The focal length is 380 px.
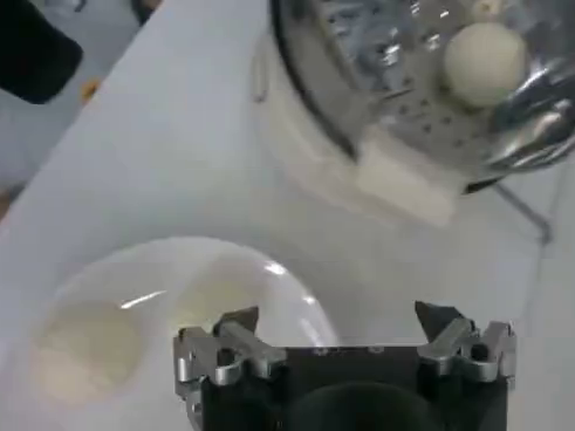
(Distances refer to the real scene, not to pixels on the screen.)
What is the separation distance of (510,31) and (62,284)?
46.0 cm

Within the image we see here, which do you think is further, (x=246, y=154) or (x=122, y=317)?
(x=246, y=154)

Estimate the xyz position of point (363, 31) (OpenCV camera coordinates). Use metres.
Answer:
(0.066, -0.158, 0.325)

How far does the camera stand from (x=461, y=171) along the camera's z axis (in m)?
0.261

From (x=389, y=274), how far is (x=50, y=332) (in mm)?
344

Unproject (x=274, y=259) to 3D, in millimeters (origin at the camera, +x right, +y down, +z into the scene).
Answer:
(-13, 48, 421)

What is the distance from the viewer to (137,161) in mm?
405

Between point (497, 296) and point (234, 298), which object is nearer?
point (234, 298)

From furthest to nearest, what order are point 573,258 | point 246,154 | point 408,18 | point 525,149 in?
point 573,258 → point 246,154 → point 408,18 → point 525,149

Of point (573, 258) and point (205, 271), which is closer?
point (205, 271)

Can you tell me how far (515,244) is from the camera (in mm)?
511

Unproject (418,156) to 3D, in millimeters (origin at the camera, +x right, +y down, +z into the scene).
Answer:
(91, -41, 257)

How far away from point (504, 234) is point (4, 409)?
57.6cm

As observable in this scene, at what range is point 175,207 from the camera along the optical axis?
40.6cm

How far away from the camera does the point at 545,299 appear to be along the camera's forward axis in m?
0.489

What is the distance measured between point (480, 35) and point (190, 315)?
1.216 feet

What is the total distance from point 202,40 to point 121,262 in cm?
26.4

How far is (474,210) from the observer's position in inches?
19.77

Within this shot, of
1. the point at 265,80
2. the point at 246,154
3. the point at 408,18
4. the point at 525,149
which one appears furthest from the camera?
the point at 246,154

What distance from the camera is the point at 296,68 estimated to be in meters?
0.293

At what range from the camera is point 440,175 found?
10.33 inches

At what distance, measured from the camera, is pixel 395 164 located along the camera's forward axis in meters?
0.256

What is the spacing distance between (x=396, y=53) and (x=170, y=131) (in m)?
0.243
